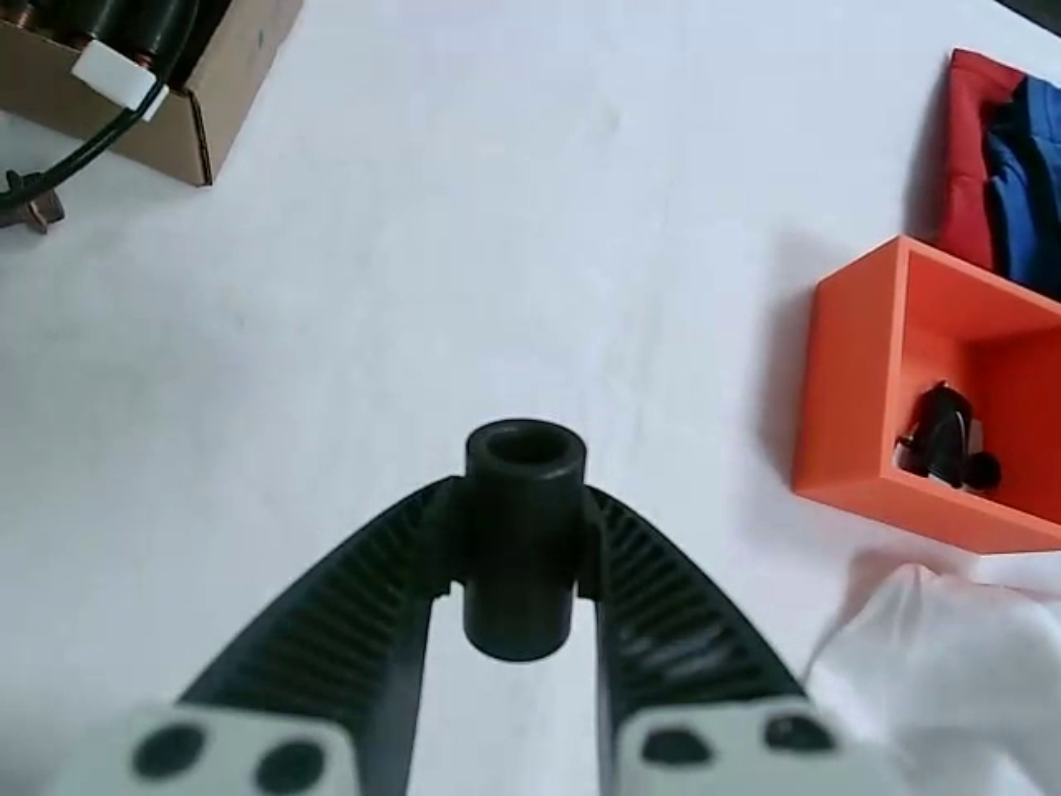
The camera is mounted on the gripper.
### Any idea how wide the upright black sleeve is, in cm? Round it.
It measures about 2 centimetres.

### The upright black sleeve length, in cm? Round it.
My estimate is 4 centimetres.

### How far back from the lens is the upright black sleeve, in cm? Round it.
Roughly 12 centimetres.

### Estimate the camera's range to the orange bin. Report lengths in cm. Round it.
About 28 centimetres.

